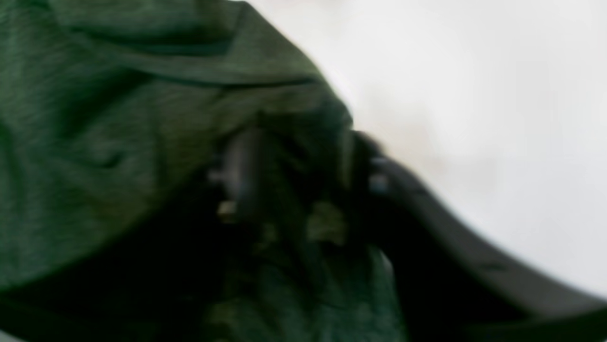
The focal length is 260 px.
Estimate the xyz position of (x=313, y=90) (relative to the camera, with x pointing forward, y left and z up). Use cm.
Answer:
(9.7, -0.4, 3.0)

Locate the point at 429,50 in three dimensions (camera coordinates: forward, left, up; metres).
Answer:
(0.104, -0.050, 0.048)

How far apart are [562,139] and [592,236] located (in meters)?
0.060

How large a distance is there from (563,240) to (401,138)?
10.6 centimetres

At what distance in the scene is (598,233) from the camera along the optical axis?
5.22 inches

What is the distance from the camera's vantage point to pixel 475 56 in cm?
10.6

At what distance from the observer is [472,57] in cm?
10.6

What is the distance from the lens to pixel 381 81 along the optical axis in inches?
4.17

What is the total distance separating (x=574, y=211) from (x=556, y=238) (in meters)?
0.016

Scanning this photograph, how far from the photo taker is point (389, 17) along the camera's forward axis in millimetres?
100

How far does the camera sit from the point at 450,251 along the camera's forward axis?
5.7cm

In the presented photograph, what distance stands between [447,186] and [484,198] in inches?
0.79

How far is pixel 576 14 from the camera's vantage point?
103 mm

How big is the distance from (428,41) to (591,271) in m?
0.156

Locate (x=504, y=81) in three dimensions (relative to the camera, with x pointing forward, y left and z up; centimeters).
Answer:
(10.9, -8.5, 3.8)

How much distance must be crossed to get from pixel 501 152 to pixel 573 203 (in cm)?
5.1

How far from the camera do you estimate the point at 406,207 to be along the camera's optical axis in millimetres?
71

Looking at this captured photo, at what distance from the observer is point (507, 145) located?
0.117 metres
